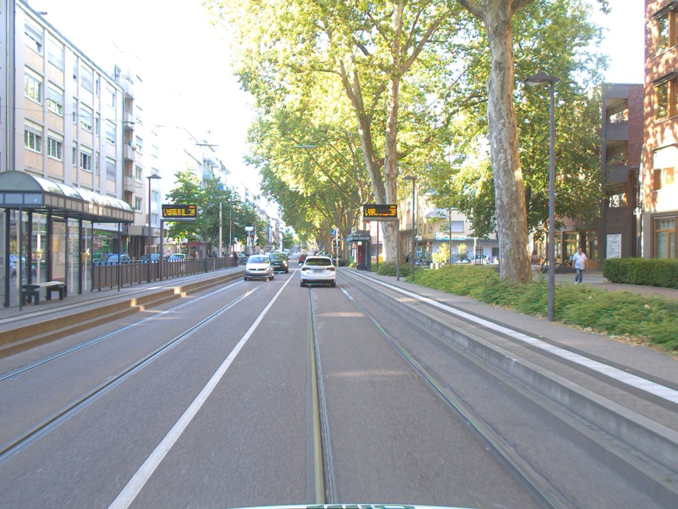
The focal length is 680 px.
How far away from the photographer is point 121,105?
58.2m

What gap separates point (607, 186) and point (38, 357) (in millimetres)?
46192

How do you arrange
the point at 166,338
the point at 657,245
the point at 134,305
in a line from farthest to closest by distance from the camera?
the point at 657,245 → the point at 134,305 → the point at 166,338

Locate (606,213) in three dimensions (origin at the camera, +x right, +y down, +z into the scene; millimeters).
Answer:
(20092, -2927, 51861)

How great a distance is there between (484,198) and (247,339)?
37912mm

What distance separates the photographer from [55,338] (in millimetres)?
11908

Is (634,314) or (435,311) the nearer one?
(634,314)

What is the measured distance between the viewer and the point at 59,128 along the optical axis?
143ft

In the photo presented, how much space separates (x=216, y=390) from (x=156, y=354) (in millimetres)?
3365

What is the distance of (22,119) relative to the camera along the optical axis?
124ft

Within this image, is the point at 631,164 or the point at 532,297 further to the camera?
the point at 631,164

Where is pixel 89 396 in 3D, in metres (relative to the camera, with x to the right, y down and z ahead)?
(-2.76, 1.50, 7.51)

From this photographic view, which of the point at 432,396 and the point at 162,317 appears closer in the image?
the point at 432,396

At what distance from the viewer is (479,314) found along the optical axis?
14.0m

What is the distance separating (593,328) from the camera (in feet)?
38.0

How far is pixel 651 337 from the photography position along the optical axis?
993 cm

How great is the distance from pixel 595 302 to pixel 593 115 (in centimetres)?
4031

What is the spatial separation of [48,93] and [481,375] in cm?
4004

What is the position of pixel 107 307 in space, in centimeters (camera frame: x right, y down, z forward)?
(-539, 118, 1583)

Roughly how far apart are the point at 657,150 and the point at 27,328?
2963cm

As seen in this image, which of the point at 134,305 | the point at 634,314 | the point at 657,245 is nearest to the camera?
the point at 634,314

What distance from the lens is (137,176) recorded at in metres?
64.2

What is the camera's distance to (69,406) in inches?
273
